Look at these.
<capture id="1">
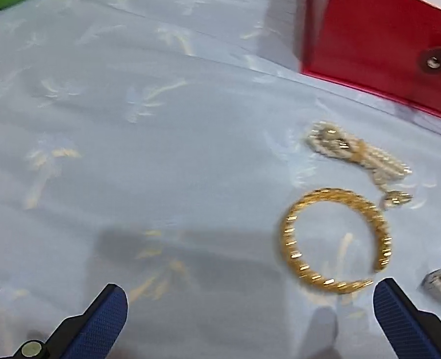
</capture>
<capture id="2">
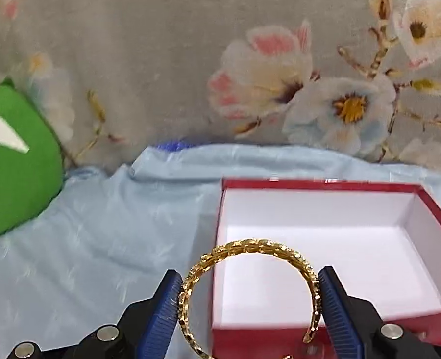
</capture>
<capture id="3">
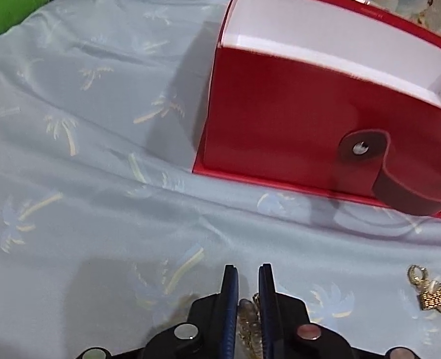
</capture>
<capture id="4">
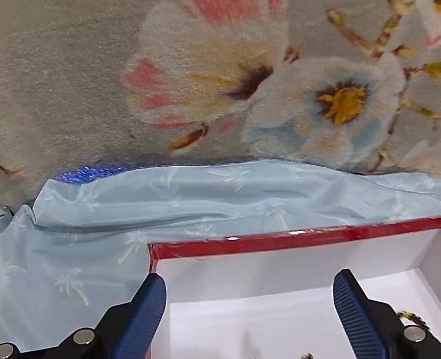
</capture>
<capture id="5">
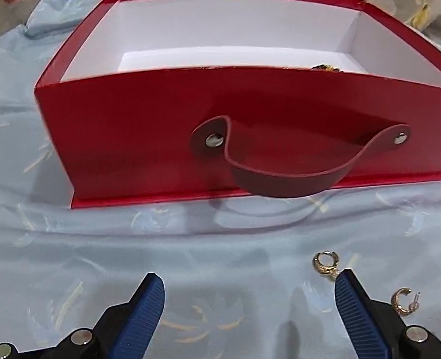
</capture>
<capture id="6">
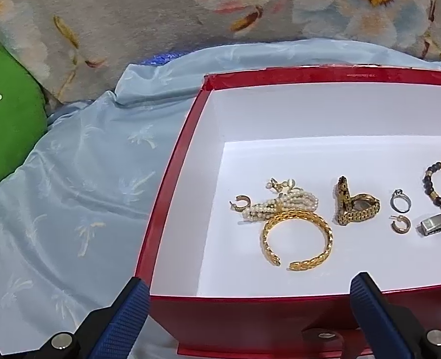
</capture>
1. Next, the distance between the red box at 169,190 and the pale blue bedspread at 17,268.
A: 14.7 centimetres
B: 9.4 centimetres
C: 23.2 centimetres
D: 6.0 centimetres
C
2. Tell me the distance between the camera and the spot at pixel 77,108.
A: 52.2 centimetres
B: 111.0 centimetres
A
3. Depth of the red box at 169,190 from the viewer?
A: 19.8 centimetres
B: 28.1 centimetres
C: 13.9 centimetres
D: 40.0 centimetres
A
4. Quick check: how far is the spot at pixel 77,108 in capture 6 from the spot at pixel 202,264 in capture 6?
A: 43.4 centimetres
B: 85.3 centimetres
A
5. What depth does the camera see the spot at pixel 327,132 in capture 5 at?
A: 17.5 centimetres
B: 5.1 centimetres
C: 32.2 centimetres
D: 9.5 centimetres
A
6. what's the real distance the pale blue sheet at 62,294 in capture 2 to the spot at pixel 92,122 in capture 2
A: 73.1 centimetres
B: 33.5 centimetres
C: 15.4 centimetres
B
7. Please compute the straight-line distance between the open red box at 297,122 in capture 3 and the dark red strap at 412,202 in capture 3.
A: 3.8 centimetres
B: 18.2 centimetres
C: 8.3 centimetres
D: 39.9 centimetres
C
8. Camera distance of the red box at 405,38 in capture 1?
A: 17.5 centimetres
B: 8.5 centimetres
A
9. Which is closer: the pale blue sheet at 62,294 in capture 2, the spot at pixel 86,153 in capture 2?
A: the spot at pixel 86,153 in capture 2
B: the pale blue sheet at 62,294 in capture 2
B
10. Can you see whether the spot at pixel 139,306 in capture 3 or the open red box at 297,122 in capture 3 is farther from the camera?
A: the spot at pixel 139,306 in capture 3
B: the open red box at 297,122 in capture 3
B
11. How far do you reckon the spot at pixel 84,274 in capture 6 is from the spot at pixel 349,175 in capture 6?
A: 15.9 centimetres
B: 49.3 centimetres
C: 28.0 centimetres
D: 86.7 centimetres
C
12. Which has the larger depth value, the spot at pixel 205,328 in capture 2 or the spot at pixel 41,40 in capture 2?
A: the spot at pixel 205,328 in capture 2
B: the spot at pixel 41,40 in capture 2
B
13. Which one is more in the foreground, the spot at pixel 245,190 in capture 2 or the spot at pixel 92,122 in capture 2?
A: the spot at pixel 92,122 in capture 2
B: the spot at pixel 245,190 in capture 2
B
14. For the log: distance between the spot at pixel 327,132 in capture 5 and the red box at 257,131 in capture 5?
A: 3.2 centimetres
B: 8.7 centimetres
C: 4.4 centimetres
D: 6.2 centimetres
C
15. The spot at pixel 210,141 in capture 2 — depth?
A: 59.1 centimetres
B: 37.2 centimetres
A
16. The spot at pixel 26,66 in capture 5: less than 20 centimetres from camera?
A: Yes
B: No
B
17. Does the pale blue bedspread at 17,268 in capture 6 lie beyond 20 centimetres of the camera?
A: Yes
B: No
A
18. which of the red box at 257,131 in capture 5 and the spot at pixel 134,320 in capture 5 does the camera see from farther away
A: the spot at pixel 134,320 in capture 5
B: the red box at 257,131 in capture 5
B
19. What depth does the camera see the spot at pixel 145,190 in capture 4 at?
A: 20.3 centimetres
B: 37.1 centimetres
B
